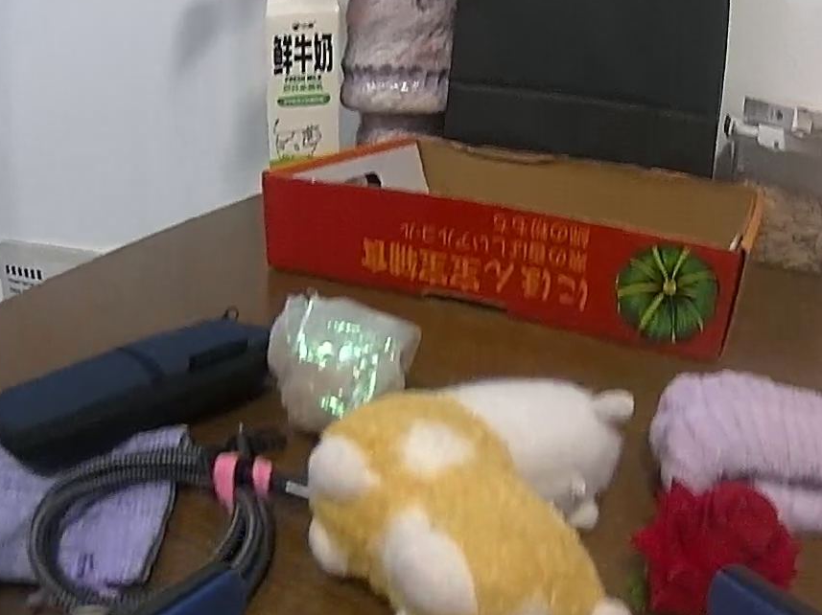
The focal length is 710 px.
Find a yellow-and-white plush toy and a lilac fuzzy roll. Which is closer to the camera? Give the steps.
Yellow-and-white plush toy: at (468, 527), depth ≈ 17.7 cm
Lilac fuzzy roll: at (775, 450), depth ≈ 24.6 cm
Comparison: 17.7 < 24.6
Closer to the camera: yellow-and-white plush toy
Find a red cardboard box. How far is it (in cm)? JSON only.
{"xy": [506, 259], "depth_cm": 42.0}
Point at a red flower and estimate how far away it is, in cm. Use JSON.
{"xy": [713, 546], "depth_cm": 20.7}
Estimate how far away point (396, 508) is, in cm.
18.6
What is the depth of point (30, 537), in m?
0.207
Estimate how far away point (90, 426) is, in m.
0.258
